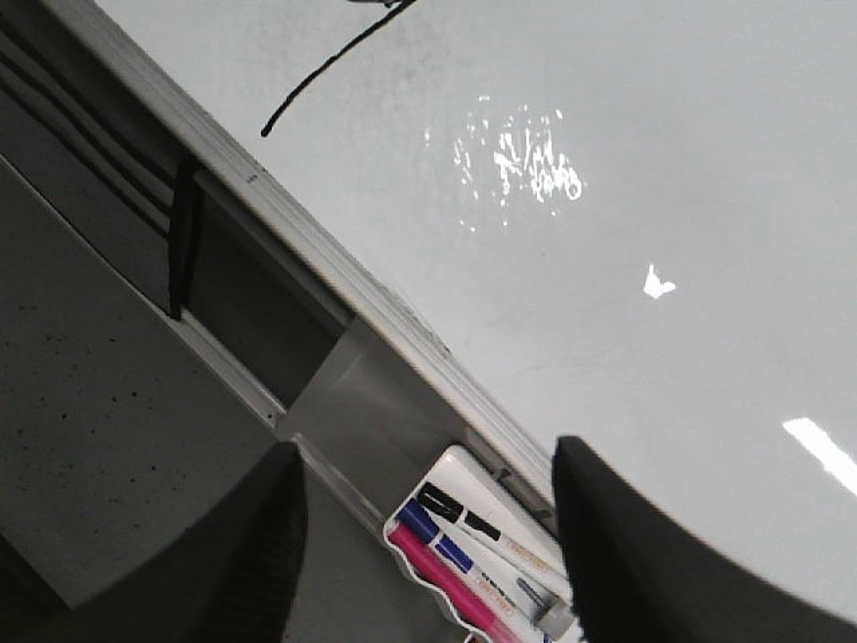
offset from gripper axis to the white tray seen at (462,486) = 2.4 cm right / 21.1 cm down
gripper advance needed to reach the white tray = 29.2 cm
